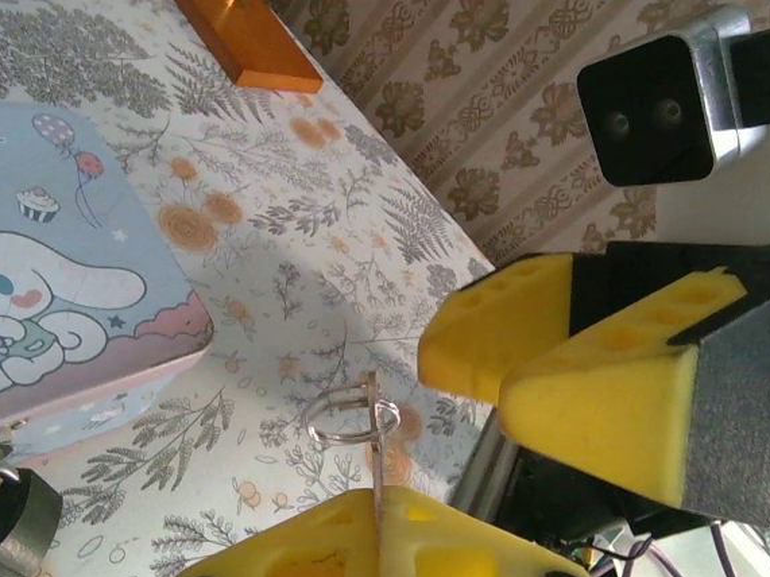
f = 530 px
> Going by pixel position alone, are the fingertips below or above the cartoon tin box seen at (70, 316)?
below
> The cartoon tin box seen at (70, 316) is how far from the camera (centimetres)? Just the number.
18.3
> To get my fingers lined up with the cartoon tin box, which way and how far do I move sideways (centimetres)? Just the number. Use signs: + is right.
-10.7
